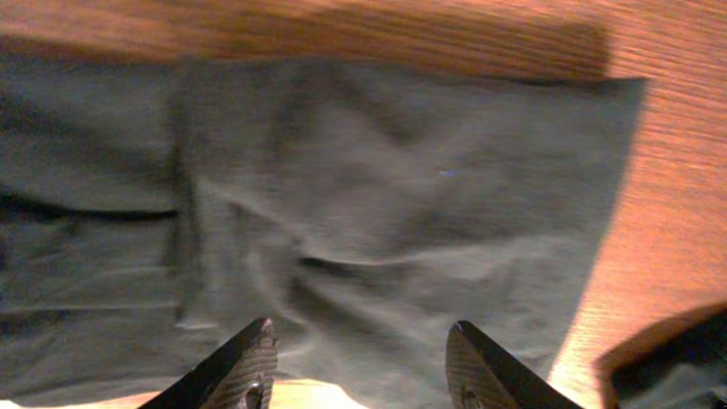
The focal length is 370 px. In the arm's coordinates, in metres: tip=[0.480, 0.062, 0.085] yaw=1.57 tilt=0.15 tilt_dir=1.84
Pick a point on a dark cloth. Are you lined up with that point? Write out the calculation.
Dark cloth: pixel (367, 200)
Where the gripper would land: (337, 226)
Offset right in the picture ≈ 0.013 m
Offset up in the picture ≈ 0.011 m
Picture right, in the arm's axes = (cos(yaw), sin(yaw)) = (cos(1.57), sin(1.57)) = (0.001, 1.000)
Picture up, in the arm's axes = (-sin(yaw), cos(yaw)) = (-1.000, 0.001)
Move = offset right · picture right + offset up · picture up = 0.013 · (0.001, 1.000) + 0.011 · (-1.000, 0.001) = (-0.011, 0.013) m
Goal = tip + move = (0.480, 0.062) + (-0.011, 0.013) = (0.469, 0.075) m
Distance to move = √((-0.011)² + 0.013²) = 0.017 m
Lined up (within 0.02 m)? 0.017 < 0.02, so yes
